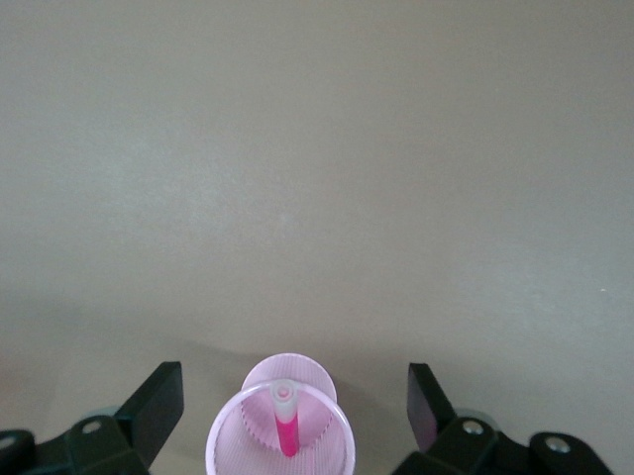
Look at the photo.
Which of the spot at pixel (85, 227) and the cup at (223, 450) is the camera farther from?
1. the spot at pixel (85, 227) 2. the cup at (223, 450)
1
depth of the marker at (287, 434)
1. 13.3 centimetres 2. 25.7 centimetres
2
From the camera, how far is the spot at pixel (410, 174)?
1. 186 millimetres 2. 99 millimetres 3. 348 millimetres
3
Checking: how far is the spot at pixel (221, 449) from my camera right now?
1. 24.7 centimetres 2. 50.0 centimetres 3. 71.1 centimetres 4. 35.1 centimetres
1
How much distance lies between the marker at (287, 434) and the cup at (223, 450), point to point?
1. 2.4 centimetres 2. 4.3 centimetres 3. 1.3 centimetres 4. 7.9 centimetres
2
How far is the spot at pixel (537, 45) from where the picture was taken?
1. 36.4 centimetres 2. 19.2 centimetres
1
